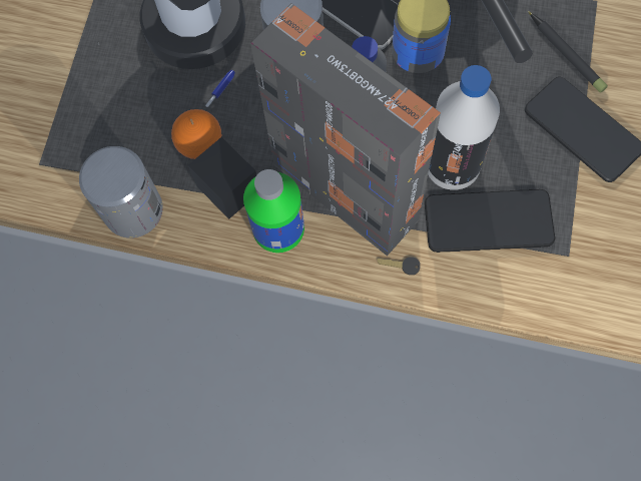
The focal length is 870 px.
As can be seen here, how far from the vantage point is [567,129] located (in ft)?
3.537

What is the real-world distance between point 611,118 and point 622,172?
0.238 ft

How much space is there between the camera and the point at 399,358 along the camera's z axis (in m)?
1.892

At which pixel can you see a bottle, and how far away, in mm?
(274, 210), 943 mm

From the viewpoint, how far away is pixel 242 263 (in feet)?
3.425

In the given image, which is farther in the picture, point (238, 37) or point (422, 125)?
point (238, 37)

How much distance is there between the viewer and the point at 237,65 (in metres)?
1.132

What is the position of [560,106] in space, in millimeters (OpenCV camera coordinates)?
(299, -166, 1089)

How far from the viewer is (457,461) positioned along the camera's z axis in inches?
71.47

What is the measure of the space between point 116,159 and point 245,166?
14.7 cm

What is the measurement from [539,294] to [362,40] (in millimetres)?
360

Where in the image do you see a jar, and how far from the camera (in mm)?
(421, 34), 1036 mm

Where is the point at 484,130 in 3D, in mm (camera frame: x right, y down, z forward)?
(174, -116, 926)

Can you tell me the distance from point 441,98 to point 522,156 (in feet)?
0.625

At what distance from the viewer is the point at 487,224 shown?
1.040m

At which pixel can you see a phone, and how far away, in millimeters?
(489, 220), 1041 millimeters

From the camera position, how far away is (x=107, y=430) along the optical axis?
6.097 feet

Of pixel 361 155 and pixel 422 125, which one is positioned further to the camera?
pixel 361 155

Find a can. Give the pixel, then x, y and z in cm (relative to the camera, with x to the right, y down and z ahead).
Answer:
[121,191], at (-22.0, -5.4, 96.0)

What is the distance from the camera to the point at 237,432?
184.9cm

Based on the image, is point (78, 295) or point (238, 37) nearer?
point (238, 37)
